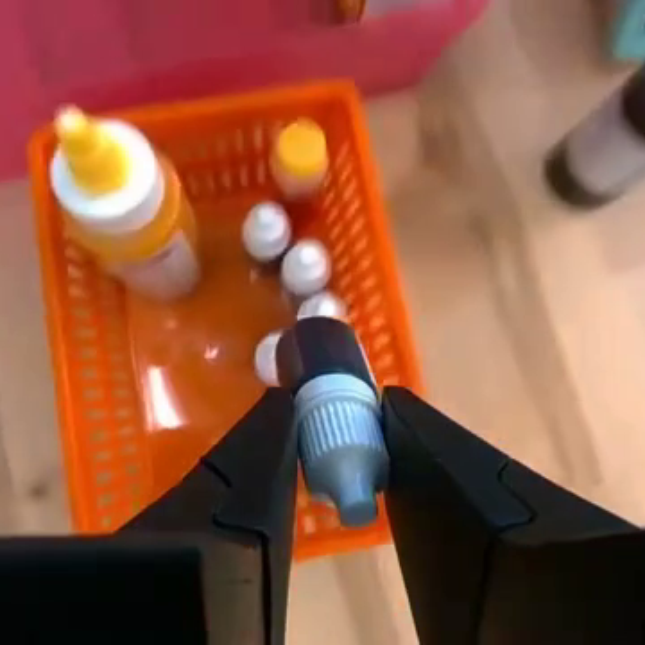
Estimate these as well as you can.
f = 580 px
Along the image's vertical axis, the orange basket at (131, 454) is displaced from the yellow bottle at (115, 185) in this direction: down.
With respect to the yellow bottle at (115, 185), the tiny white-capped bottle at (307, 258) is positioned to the right in the frame.
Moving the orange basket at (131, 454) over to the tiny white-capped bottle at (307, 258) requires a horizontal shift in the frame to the right.
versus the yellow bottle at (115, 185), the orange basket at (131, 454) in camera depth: farther
